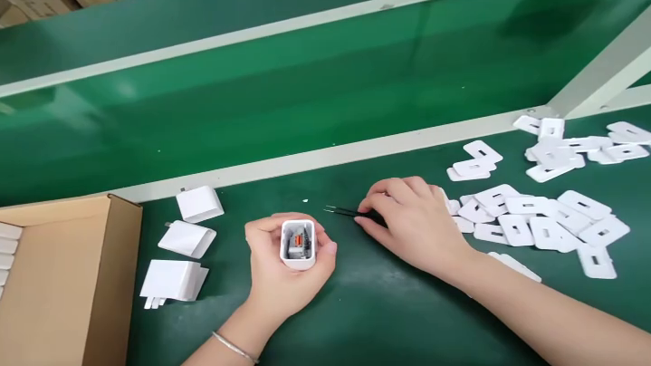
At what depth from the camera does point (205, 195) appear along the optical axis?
1.238 ft

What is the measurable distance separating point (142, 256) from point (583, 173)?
58.2 cm

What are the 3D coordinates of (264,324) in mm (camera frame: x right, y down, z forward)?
(-57, 177, 249)

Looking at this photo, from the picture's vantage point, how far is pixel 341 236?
1.158ft

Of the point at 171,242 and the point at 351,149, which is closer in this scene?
the point at 171,242

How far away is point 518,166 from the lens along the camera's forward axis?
0.401m

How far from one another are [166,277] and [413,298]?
0.272m

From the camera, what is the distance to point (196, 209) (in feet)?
1.202

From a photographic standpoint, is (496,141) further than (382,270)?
Yes

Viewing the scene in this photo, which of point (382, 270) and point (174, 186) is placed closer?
point (382, 270)

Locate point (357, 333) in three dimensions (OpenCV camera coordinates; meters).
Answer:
(0.034, 0.216, 0.292)

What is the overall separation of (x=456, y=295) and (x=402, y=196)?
0.501 ft

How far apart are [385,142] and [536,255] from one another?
256 millimetres

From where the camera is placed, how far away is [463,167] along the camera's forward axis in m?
0.401

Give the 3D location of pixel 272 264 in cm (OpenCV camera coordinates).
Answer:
(-4.7, 9.6, 24.1)

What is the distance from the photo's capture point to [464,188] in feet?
1.259

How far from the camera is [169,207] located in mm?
385

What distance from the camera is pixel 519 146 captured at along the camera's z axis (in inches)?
16.47

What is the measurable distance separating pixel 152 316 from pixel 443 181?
0.427 metres

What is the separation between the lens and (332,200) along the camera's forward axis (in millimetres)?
381

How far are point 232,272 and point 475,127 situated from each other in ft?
1.382
